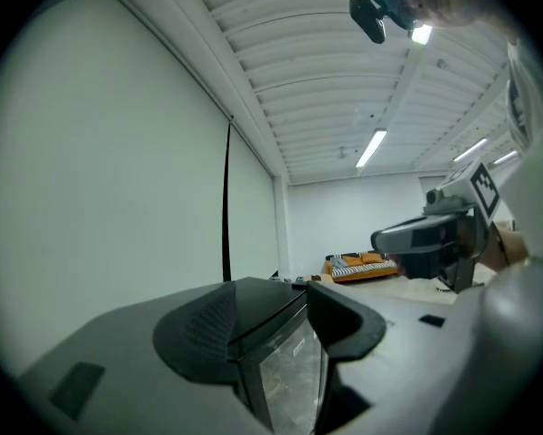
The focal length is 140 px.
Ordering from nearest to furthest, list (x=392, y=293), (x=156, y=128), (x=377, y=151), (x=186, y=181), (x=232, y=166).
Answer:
(x=156, y=128) < (x=186, y=181) < (x=232, y=166) < (x=392, y=293) < (x=377, y=151)

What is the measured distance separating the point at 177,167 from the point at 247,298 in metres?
0.831

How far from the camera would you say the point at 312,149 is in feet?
8.630

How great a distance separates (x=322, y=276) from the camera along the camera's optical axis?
2.346 meters

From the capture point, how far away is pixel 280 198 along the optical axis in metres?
2.994

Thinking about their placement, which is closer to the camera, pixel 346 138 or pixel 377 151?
pixel 346 138

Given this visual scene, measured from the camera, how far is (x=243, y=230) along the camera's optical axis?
58.20 inches

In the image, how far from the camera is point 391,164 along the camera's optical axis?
3122 mm

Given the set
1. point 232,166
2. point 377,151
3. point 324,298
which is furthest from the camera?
point 377,151

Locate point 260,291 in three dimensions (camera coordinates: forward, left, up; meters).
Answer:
(0.466, 0.040, -0.270)

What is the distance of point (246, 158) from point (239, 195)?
24.21 inches

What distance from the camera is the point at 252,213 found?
178.0cm

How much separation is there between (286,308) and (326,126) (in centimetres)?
254.7

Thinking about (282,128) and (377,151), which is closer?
(282,128)

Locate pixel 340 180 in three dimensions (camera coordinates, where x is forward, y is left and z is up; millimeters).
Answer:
(3721, -2034, 1085)

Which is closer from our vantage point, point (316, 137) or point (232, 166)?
point (232, 166)

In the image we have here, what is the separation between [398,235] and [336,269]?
11.128 feet

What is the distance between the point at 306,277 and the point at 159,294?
2348 mm

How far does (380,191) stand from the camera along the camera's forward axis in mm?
3352

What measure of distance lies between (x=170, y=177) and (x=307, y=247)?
3582 mm

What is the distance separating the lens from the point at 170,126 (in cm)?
65.2

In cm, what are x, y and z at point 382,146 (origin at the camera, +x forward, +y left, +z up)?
(234.8, -246.2, 158.4)

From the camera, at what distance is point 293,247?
3.522 m
